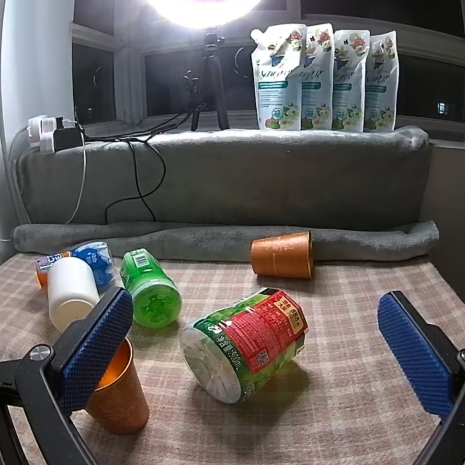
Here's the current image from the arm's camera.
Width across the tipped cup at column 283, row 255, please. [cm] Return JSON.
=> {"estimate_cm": 6.1}
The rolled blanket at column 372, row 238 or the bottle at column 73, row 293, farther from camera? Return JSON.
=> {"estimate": "rolled blanket"}
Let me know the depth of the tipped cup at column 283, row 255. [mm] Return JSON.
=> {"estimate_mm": 398}
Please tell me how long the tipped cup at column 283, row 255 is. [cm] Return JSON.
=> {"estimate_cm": 8.8}
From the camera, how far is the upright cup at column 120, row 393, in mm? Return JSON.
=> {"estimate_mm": 170}
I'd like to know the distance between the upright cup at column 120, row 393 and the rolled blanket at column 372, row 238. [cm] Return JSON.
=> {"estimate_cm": 40.2}
